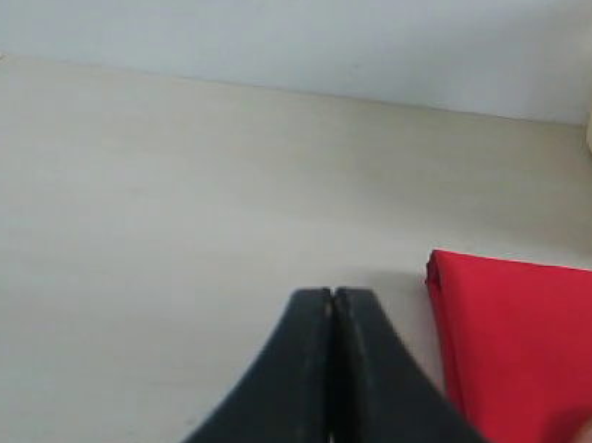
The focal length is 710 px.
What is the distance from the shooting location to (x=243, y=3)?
60.9cm

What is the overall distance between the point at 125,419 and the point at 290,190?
0.702 feet

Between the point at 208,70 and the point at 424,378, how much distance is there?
1.941ft

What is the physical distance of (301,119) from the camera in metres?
0.60

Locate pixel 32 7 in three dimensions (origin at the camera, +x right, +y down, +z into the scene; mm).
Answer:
(-232, -189, 633)

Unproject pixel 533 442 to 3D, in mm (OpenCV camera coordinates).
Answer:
(101, 94, 314)

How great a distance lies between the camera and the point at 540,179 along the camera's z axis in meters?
0.55

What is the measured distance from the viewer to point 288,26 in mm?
617

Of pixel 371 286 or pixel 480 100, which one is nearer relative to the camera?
pixel 371 286

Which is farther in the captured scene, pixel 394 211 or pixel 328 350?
pixel 394 211

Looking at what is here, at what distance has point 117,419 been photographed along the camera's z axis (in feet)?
1.08

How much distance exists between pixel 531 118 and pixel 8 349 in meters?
0.48

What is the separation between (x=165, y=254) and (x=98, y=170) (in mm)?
111

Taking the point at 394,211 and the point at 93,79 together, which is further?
the point at 93,79

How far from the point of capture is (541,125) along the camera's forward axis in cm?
63.2

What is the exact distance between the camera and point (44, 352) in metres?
0.36

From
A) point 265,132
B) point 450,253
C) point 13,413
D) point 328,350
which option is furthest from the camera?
point 265,132

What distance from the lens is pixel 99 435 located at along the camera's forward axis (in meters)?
0.32

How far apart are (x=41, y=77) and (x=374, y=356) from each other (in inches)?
23.69

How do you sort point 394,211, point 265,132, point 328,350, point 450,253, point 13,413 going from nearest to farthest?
1. point 328,350
2. point 13,413
3. point 450,253
4. point 394,211
5. point 265,132

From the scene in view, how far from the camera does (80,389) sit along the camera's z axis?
34.3 cm

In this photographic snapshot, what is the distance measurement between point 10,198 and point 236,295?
17.1 centimetres

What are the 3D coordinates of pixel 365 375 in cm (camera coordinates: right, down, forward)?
(0.9, 1.9, 8.9)
